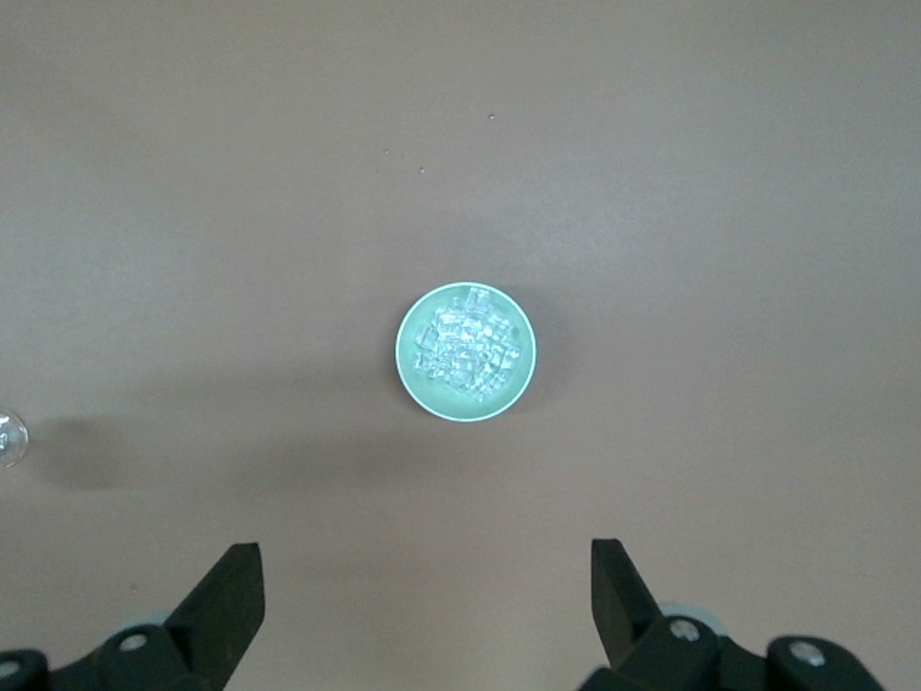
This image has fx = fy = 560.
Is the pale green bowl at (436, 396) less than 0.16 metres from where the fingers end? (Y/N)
N.
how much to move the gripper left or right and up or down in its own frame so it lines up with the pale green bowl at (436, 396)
0.013 metres left; 0.036 metres down.
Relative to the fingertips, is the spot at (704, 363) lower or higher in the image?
Higher.
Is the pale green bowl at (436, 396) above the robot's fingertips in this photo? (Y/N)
Y.
